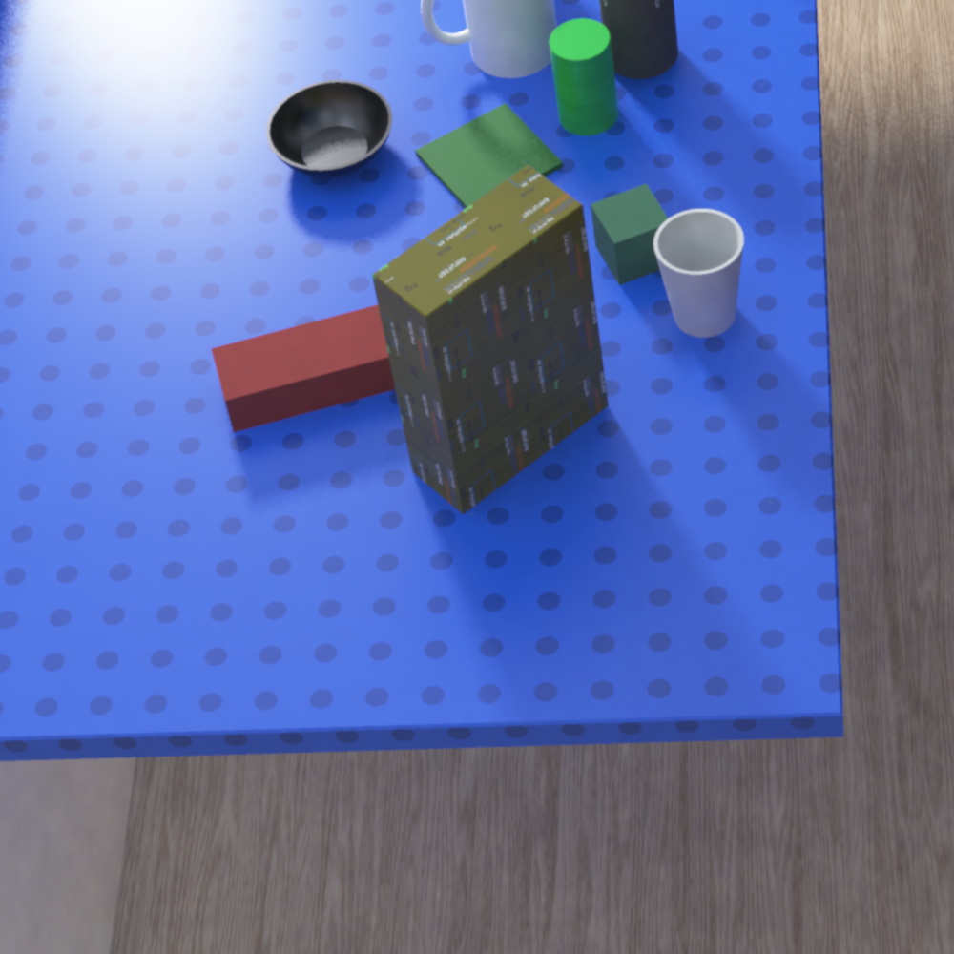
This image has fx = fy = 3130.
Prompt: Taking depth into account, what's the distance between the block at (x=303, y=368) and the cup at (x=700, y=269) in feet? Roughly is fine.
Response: 1 ft.

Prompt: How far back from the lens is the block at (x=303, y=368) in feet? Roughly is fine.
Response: 8 ft.

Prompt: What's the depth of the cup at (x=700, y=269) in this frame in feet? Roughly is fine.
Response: 8 ft.

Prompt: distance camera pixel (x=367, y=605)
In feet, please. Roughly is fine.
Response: 7 ft.

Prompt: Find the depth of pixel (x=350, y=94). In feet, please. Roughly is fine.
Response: 8 ft.

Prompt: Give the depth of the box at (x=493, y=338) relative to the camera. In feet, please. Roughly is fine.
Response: 7 ft.

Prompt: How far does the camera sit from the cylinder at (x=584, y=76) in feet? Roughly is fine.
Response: 8 ft.

